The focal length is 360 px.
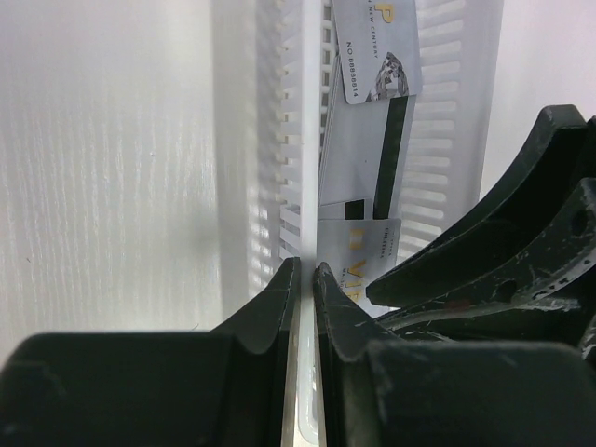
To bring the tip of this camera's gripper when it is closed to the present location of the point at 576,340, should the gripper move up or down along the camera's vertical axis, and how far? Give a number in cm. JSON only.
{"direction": "down", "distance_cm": 1.9}

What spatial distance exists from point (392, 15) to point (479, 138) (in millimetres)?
76

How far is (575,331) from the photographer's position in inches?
4.69

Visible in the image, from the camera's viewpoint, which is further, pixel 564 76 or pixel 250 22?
pixel 564 76

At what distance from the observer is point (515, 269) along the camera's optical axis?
121 millimetres

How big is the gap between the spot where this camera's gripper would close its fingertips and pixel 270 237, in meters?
0.037

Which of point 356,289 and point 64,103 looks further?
point 356,289

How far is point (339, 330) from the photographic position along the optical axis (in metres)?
0.079

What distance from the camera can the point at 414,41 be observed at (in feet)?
0.633

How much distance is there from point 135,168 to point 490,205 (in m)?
0.146

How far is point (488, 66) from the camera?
0.183m

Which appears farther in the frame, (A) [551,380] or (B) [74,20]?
(B) [74,20]

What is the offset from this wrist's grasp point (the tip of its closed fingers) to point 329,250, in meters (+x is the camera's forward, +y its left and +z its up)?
(0.046, -0.013, 0.005)

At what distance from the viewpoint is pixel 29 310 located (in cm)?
13.7

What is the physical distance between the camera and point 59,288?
0.140 m

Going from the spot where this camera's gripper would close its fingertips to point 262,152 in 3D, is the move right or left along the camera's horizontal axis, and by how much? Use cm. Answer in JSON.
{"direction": "left", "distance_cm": 2.0}

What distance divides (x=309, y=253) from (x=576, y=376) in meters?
0.107

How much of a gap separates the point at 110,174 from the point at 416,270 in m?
0.140

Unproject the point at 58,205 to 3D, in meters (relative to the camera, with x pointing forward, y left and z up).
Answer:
(0.134, 0.091, 0.007)

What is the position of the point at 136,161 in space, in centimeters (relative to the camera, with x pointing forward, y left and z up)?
(14.4, 6.6, 2.5)

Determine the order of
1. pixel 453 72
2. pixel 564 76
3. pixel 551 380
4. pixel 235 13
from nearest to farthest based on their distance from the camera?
pixel 551 380
pixel 235 13
pixel 453 72
pixel 564 76

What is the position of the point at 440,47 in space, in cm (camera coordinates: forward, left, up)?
(19.2, -7.3, 9.4)

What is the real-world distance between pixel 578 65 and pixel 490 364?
1.140ft

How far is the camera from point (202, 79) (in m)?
0.149

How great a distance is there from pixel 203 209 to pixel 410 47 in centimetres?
13.7

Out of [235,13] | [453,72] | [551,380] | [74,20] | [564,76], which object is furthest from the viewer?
[564,76]

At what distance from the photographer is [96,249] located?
14.4cm
